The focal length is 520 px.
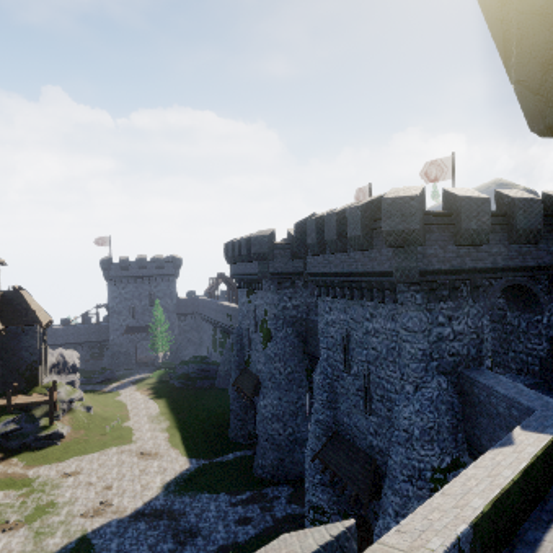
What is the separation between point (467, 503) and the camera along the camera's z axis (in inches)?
341

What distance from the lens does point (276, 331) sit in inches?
1503

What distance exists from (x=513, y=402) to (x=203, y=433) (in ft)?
122

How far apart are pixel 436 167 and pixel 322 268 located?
455 inches

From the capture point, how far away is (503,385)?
1649 centimetres

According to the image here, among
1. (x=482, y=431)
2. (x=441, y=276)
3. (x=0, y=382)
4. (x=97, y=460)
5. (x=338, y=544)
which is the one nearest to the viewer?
(x=338, y=544)

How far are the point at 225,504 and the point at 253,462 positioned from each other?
681 centimetres

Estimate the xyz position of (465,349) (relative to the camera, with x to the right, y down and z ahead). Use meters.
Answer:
(7.42, 2.86, 19.59)

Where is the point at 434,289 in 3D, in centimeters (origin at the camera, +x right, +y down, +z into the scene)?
(599, 49, 1895)

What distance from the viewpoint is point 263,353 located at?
130ft

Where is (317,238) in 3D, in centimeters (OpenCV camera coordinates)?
(210, -183, 2520)

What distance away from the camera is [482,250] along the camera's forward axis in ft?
63.1

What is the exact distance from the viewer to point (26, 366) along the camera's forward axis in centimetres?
5129

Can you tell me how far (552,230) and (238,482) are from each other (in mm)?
27020

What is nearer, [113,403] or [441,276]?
[441,276]

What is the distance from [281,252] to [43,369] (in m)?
28.5

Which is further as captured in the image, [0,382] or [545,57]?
[0,382]

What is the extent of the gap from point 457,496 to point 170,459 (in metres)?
36.1

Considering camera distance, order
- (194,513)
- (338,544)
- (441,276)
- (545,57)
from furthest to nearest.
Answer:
(194,513)
(441,276)
(338,544)
(545,57)

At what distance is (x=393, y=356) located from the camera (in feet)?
66.2

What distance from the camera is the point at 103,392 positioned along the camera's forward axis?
2672 inches

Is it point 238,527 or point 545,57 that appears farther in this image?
point 238,527

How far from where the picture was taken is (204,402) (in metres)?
59.7
